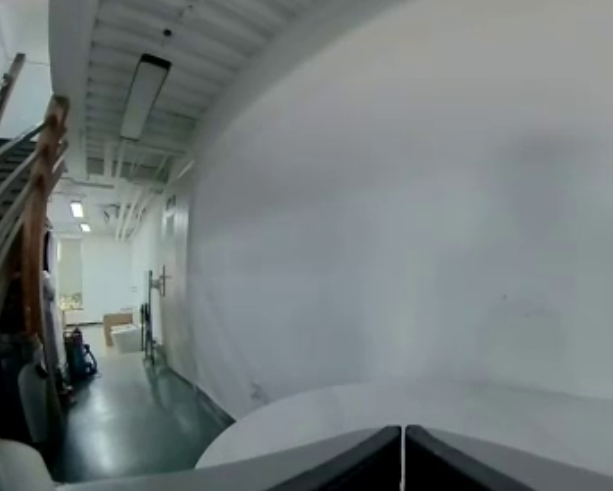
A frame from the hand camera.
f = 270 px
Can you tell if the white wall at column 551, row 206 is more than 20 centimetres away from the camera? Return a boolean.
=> True
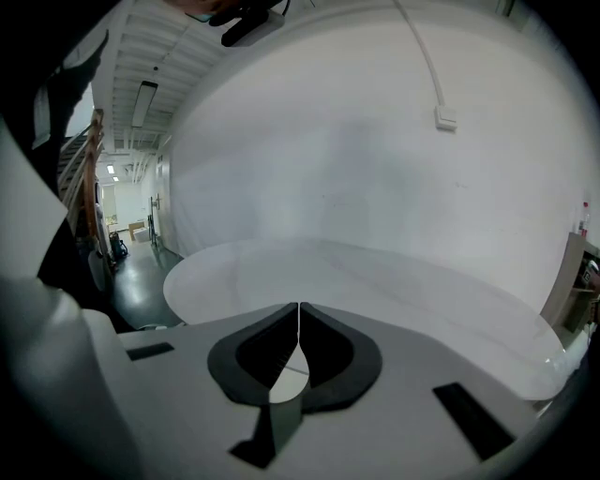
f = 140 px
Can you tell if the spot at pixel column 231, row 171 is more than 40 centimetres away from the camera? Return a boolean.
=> True
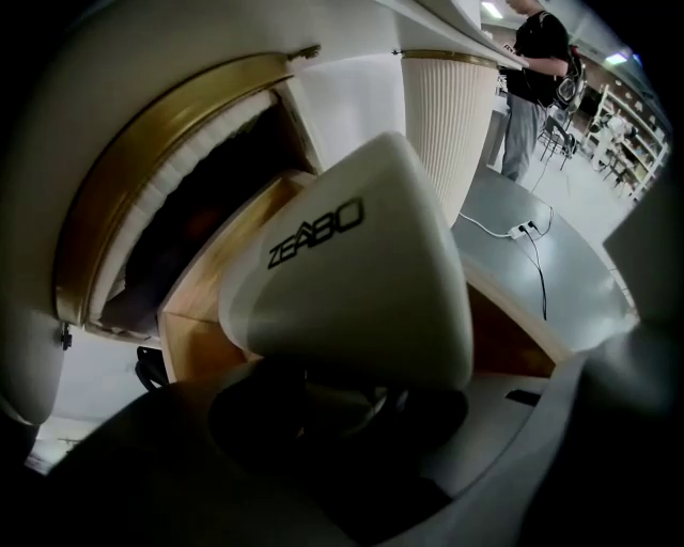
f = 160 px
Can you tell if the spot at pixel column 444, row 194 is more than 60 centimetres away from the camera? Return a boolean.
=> False
